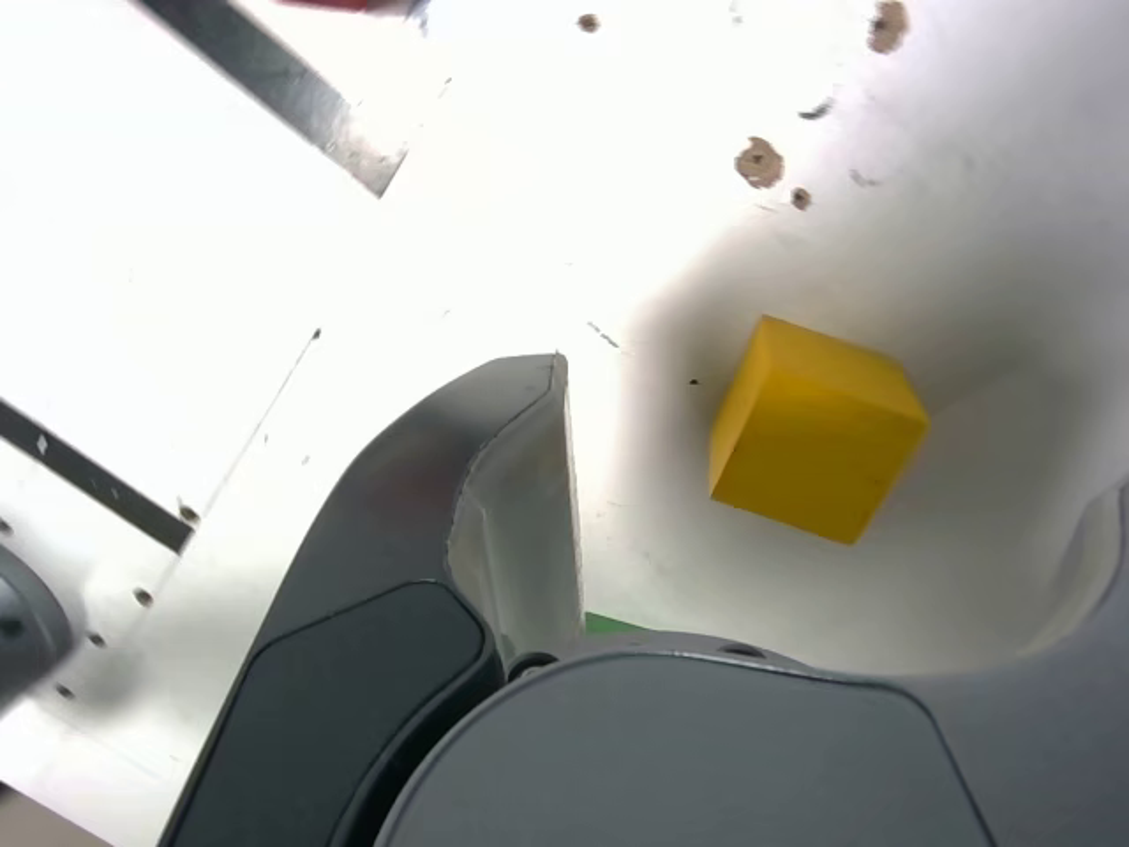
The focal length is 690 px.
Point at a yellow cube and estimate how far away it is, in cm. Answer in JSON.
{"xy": [821, 422], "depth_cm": 16.6}
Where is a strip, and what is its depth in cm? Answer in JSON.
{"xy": [147, 516], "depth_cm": 28.6}
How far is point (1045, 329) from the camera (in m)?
0.184
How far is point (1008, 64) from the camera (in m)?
0.158
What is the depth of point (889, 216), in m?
0.178
